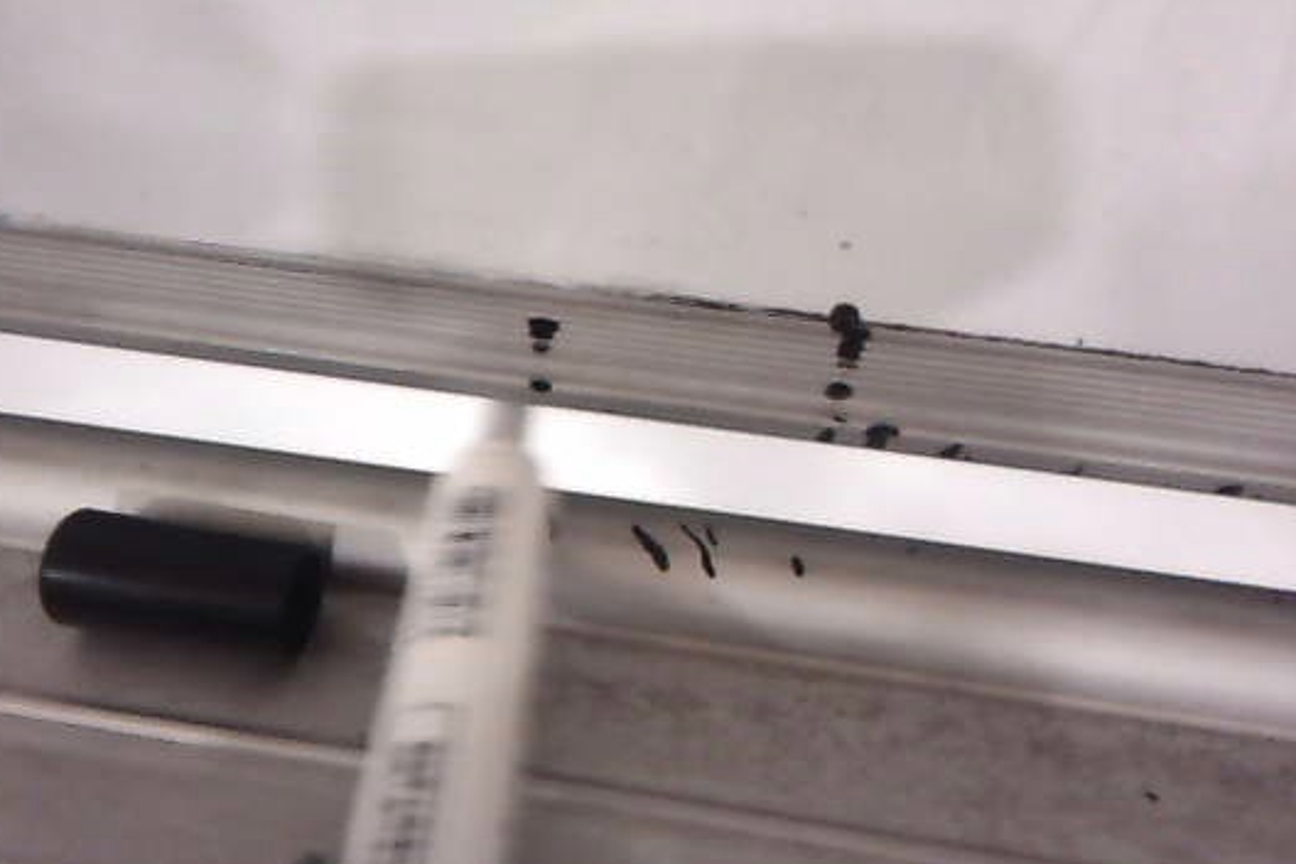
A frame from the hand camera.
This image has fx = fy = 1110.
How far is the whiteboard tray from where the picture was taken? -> 144 mm.
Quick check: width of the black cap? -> 15 mm.
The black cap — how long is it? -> 36 mm.
